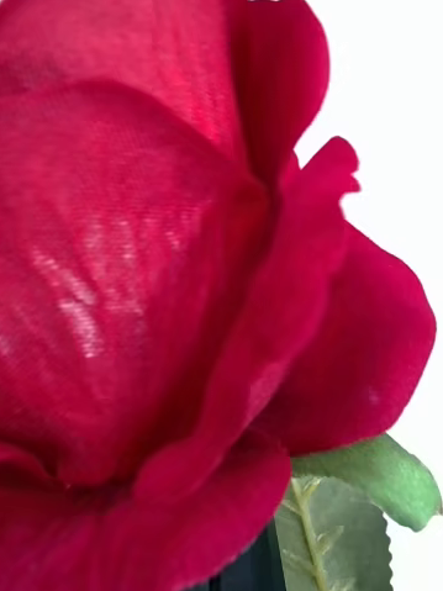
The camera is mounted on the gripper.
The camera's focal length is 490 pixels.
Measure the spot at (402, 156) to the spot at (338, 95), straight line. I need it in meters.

My estimate is 0.066 m.

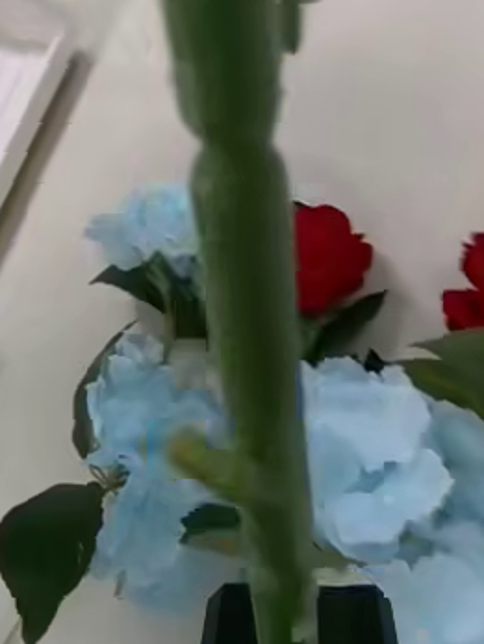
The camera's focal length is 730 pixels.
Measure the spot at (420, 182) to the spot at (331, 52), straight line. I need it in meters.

My estimate is 0.141 m.

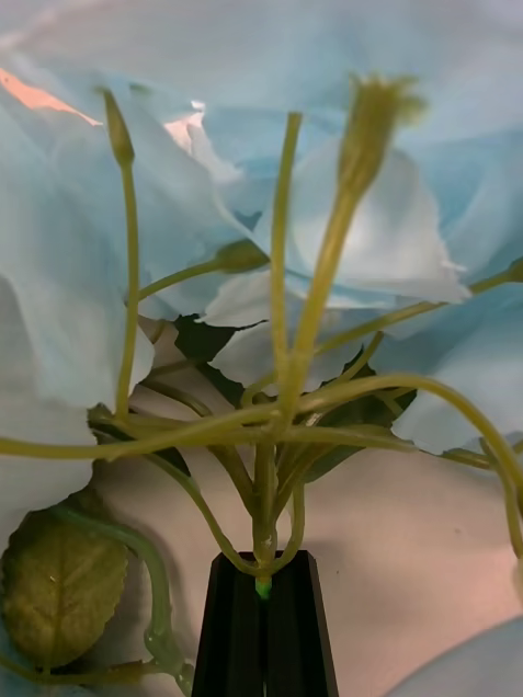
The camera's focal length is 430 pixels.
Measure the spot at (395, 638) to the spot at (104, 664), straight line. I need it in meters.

My estimate is 0.082 m.

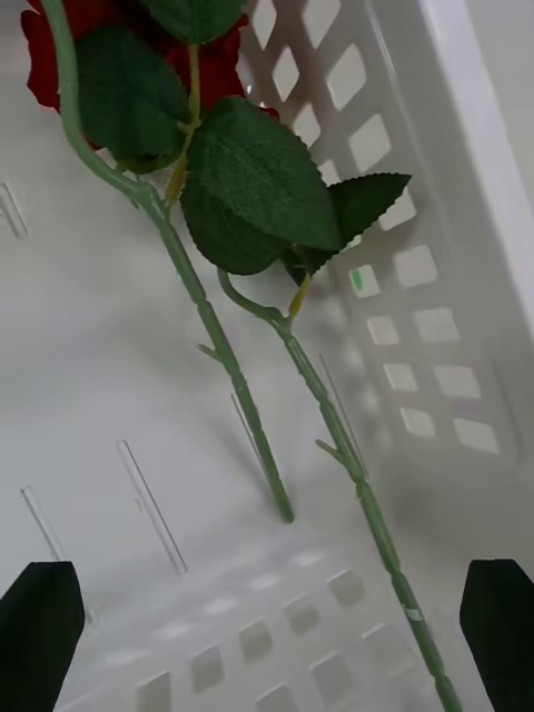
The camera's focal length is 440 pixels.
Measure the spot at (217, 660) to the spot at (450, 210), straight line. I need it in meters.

My estimate is 0.218 m.

